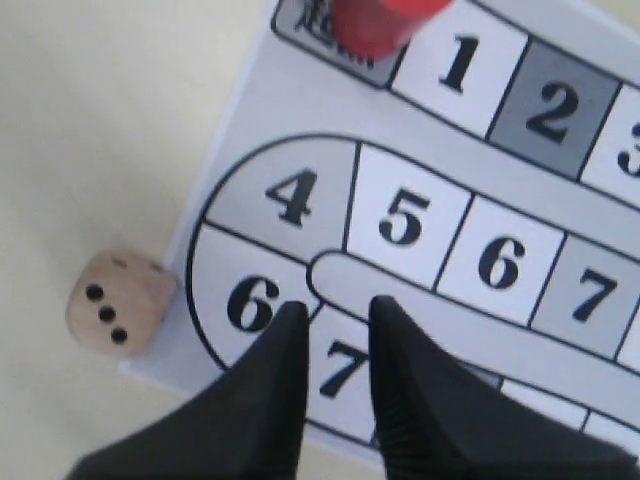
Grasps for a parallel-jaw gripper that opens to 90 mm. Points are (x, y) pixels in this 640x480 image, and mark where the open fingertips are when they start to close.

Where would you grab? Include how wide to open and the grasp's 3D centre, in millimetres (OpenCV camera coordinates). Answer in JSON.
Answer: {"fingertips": [[58, 269], [196, 322]], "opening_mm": 54, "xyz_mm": [-72, 29, 190]}

